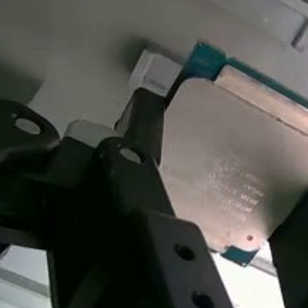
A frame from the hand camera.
the surface at (294,188) z-depth: 6 inches
the surface at (196,232) vs the cpu at (248,169) closest: the surface at (196,232)
the surface at (171,25) distance from viewpoint: 10 inches
